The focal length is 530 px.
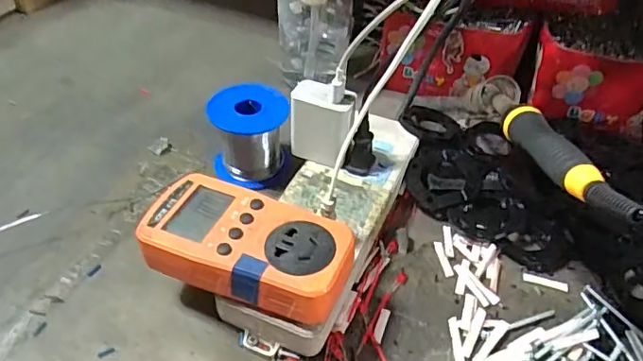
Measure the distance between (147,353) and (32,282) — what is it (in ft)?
0.36

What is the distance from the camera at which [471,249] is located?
0.41 meters

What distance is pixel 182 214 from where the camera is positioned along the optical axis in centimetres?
34.1

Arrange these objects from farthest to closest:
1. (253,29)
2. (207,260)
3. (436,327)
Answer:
(253,29) → (436,327) → (207,260)

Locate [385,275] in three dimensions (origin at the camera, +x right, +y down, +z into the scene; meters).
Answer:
(0.047, 0.070, 0.391)

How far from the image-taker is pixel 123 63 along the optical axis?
0.61 m

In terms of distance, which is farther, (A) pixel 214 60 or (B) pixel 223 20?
(B) pixel 223 20

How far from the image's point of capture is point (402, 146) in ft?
1.54

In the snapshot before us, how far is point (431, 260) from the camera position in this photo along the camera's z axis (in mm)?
407

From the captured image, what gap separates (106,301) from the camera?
1.210 ft

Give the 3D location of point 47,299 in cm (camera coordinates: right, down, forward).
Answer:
(-19.0, 8.2, 36.8)

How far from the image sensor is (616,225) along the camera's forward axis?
42.1cm

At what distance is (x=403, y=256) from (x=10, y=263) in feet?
0.96

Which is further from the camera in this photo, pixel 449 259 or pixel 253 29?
pixel 253 29

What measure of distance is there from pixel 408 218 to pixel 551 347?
146 millimetres

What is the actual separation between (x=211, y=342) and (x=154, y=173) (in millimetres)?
189

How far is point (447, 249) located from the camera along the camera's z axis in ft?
1.36

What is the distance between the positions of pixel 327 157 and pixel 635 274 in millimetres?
249

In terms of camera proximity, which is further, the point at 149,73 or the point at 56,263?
the point at 149,73

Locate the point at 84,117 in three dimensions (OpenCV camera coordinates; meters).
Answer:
(-0.238, -0.063, 0.534)

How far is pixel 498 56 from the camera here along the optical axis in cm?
53.6

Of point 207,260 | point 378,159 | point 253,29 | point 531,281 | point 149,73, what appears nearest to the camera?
point 207,260

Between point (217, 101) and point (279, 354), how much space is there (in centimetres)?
21.9
